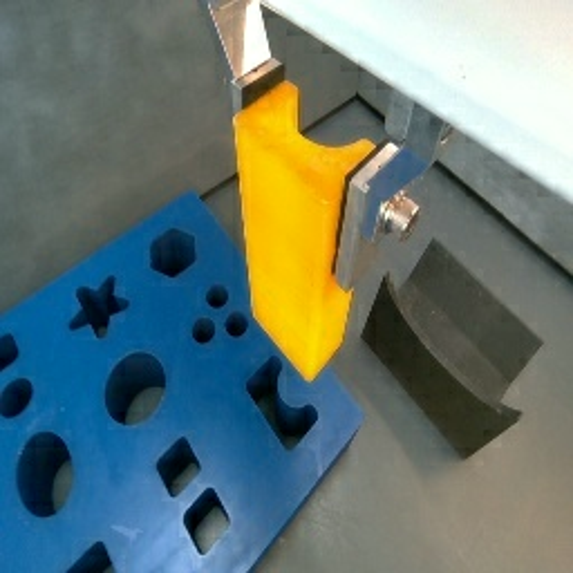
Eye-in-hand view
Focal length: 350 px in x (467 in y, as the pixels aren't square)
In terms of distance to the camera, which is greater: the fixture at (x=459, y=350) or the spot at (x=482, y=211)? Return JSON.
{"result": "spot at (x=482, y=211)"}
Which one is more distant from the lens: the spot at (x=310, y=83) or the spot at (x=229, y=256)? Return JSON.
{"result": "spot at (x=310, y=83)"}
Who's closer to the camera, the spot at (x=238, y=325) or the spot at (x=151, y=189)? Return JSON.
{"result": "spot at (x=238, y=325)"}
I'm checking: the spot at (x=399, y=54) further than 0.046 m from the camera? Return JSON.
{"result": true}
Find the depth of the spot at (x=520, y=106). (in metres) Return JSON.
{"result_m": 0.062}
